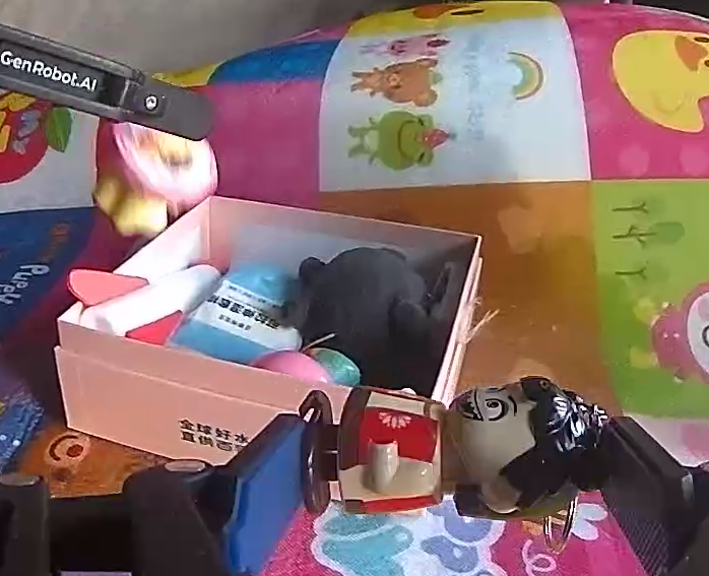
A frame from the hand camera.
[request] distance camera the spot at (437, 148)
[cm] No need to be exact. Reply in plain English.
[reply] The z-distance from the camera to the spot at (437, 148) is 55 centimetres.
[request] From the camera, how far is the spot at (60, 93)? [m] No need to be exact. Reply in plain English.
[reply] In camera coordinates, the spot at (60, 93) has a depth of 0.22 metres.
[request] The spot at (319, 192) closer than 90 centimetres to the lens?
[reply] yes
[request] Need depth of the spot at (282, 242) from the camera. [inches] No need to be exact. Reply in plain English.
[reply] From the viewpoint of this photo, the spot at (282, 242) is 21 inches away.
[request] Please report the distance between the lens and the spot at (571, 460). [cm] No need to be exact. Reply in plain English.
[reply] The spot at (571, 460) appears at a camera distance of 12 centimetres.
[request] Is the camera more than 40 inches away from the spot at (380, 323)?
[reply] no
